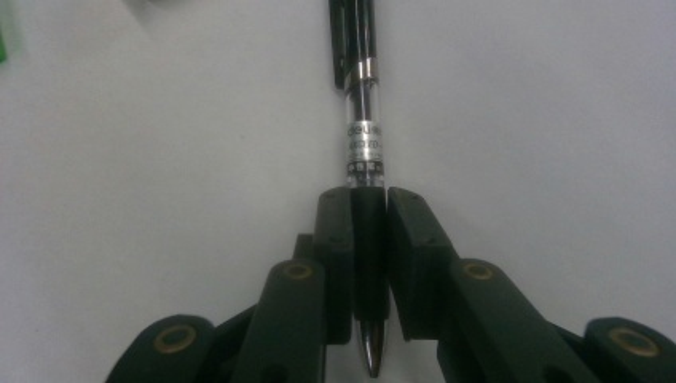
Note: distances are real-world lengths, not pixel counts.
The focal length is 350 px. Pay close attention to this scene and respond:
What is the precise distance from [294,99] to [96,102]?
70 millimetres

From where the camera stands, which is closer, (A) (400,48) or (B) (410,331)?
(B) (410,331)

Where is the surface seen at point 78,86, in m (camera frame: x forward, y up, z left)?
(0.123, 0.038, 0.093)

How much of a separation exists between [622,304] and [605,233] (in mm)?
22

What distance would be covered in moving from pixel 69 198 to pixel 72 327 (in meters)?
0.042

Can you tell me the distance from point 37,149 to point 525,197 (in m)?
0.168

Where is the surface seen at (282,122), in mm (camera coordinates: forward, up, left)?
(121, 24, 19)

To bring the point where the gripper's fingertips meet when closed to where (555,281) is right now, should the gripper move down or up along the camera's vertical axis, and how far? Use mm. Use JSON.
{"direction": "down", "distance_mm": 23}

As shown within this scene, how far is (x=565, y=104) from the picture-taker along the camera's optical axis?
0.123m

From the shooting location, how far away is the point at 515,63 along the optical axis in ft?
0.412

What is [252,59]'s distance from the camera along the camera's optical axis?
0.126 meters

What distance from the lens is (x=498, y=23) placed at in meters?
0.129

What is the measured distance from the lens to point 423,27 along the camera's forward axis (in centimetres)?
12.8

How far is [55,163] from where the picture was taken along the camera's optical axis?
118mm

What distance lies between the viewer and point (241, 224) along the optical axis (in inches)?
4.51

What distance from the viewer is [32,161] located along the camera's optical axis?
0.118 meters

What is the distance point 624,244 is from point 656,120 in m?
0.047

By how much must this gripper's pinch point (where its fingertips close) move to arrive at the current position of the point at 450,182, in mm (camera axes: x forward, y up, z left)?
(5, 10, -29)

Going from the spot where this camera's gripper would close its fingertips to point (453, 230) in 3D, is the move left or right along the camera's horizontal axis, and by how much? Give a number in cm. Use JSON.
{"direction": "right", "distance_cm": 2.9}

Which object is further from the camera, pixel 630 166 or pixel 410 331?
pixel 630 166

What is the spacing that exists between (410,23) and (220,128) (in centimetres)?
7.9

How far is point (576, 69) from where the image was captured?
0.125 m

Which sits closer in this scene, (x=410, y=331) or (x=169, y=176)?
(x=410, y=331)

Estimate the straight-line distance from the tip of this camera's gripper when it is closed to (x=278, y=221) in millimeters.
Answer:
29

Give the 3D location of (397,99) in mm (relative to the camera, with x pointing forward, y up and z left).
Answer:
(123, 32, -21)
